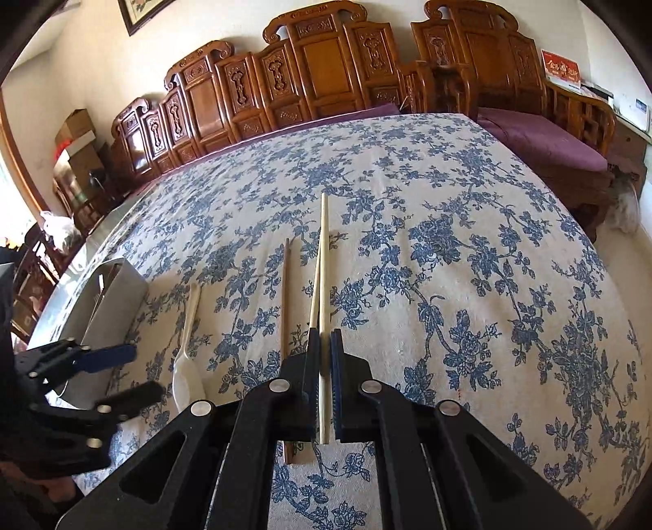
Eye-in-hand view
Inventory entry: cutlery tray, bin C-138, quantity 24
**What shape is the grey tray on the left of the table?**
It's a long, shallow rectangle.

**distance camera the tablecloth at column 468, row 212
Measure in centimetres. Answer in JSON.**
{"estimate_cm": 22.6}

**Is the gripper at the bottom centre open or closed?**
It looks nearly closed, with its jaws around a chopstick.

**Tell me the distance from the viewpoint to the point at column 199, row 208. Measure in centimetres. Answer in JSON.**
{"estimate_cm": 40.1}

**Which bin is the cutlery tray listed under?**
It's listed under bin C-138.

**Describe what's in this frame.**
A black gripper reaches over a table with a blue floral cloth holding chopsticks, a white spoon and a grey tray, with carved wooden seating with purple cushions behind.

